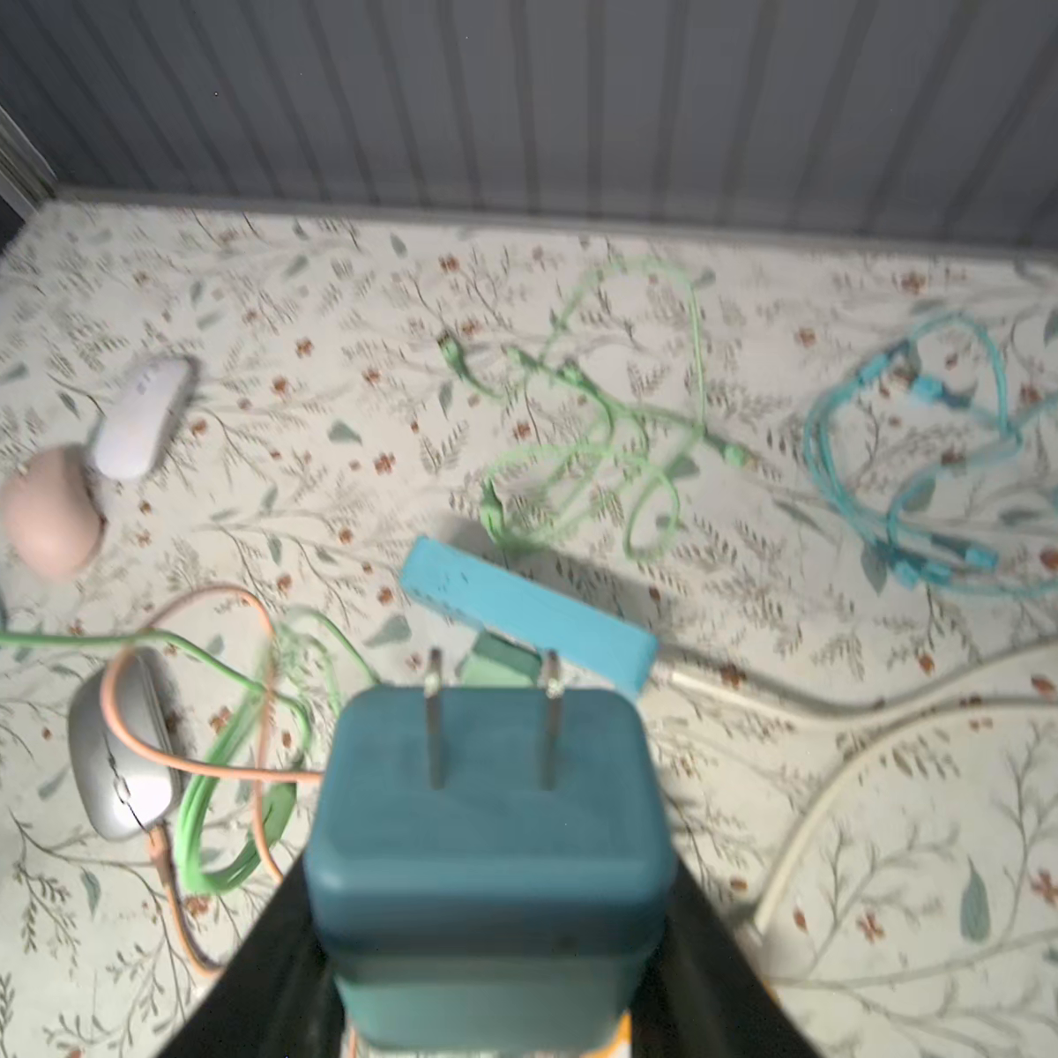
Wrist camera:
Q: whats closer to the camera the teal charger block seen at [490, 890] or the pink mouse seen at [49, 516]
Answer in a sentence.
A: The closer one is the teal charger block.
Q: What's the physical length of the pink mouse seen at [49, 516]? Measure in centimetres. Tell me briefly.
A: 9.8 cm, roughly.
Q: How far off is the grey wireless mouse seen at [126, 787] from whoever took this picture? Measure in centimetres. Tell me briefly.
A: Roughly 36.3 cm from the viewpoint.
